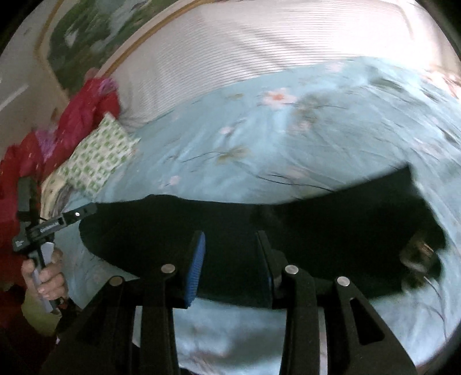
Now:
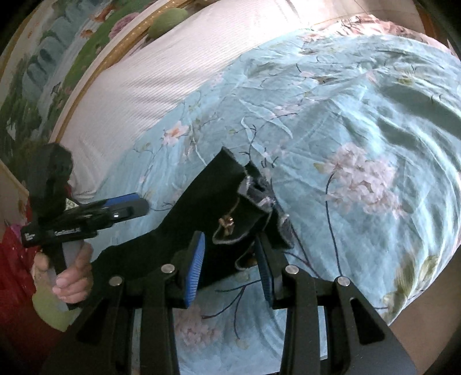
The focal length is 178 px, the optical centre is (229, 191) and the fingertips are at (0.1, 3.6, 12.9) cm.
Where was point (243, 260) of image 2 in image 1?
[410, 282]
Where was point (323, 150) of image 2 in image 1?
[457, 210]
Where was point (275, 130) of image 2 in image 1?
[423, 165]
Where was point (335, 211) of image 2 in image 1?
out of view
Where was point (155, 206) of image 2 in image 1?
[254, 170]
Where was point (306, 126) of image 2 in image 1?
[448, 179]
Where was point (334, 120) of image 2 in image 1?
out of view
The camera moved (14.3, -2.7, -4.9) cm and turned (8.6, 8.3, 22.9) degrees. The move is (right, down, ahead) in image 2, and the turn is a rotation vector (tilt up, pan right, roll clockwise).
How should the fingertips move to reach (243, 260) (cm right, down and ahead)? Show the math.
Match in image 1: (410, 282)
Lens distortion: too large to triangulate
Depth by eye ≈ 12.9 cm
Right of the camera ≈ 1.0 cm
Down from the camera ≈ 5.3 cm
From the fingertips = (right, down, depth) - fingertips = (1.0, 5.3, 12.9) - (0.1, 3.6, 12.9) = (0.9, 1.7, 0.0) cm
Would the fingertips close on that exact spot? maybe
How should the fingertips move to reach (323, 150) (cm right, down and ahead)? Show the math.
Match in image 1: (457, 210)
Lens distortion: too large to triangulate
Depth by eye ≈ 14.5 cm
Right of the camera ≈ 8.8 cm
Down from the camera ≈ -3.8 cm
From the fingertips = (right, down, depth) - fingertips = (8.8, -3.8, 14.5) - (0.1, 3.6, 12.9) = (8.7, -7.4, 1.6) cm
Would the fingertips close on that exact spot? no
